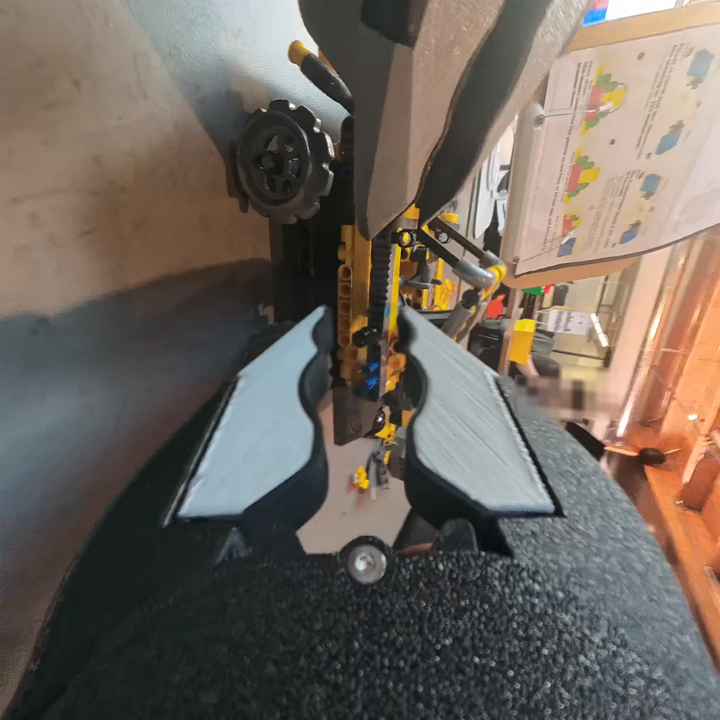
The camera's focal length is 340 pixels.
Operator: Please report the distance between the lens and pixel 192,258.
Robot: Approx. 12.4 centimeters
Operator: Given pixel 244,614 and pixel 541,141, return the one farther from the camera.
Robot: Pixel 541,141
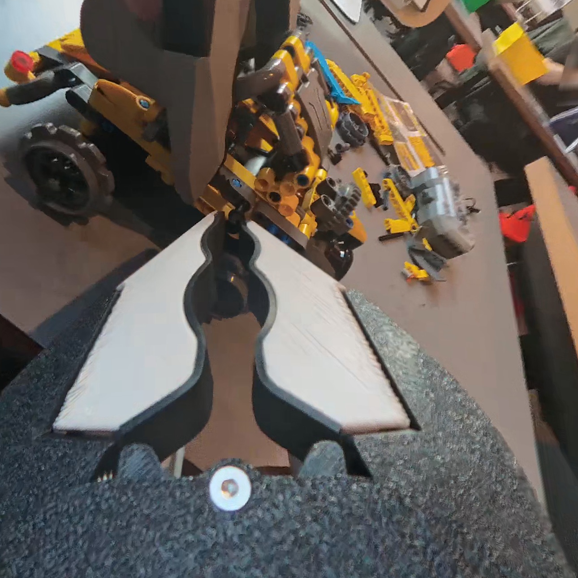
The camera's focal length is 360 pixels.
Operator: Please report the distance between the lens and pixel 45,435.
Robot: Approx. 5.8 centimeters
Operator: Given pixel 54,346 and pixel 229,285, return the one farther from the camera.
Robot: Pixel 229,285
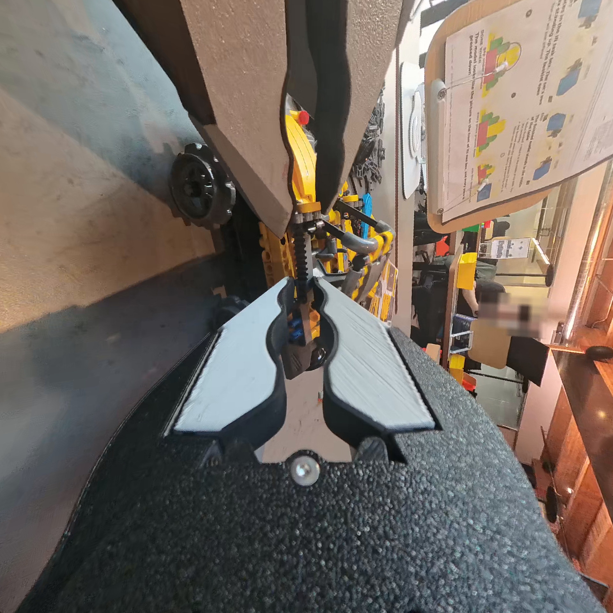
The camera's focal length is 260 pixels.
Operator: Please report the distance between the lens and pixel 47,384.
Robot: Approx. 10.5 centimeters
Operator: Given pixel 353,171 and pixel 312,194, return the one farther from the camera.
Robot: Pixel 353,171
